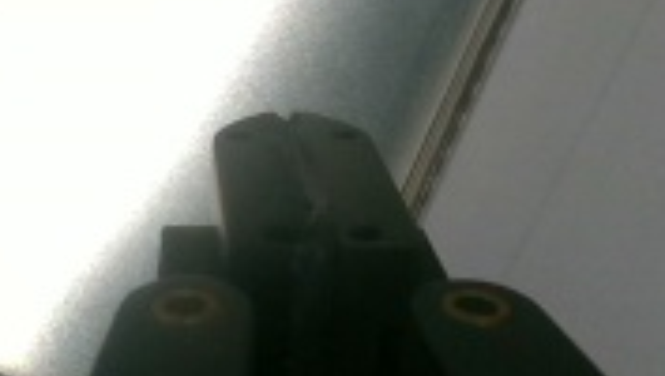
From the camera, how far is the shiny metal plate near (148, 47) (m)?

0.116m

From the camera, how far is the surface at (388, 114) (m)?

0.121m

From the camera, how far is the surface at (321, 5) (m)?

0.123m

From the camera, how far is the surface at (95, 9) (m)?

0.116m

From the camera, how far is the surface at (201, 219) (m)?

0.112m

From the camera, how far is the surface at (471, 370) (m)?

0.067m

